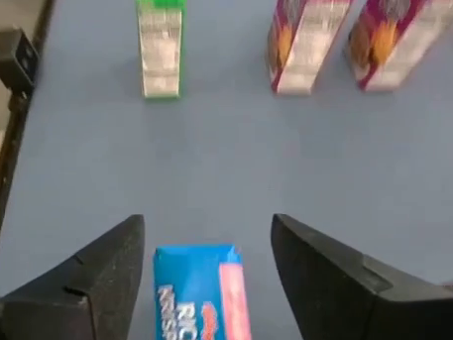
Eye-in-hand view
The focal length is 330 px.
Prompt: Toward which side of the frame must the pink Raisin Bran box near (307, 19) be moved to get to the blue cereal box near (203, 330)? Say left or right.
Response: left

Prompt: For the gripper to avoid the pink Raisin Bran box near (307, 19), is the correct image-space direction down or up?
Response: down

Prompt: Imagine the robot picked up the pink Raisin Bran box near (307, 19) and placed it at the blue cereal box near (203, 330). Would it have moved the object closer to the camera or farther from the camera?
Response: closer

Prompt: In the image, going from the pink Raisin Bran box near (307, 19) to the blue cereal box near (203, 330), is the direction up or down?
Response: down

